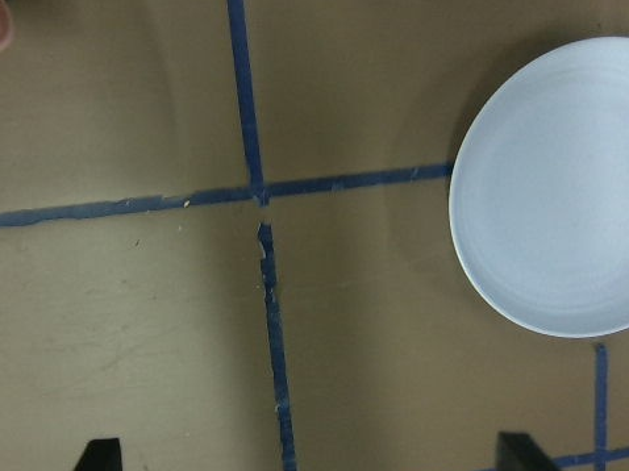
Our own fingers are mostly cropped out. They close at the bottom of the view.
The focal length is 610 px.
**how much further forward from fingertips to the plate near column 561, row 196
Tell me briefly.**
The plate near column 561, row 196: 27.0 cm.

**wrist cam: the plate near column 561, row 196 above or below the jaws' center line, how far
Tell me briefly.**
5.1 cm up in the wrist view.

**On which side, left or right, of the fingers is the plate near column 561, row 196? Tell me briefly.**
The plate near column 561, row 196? right.

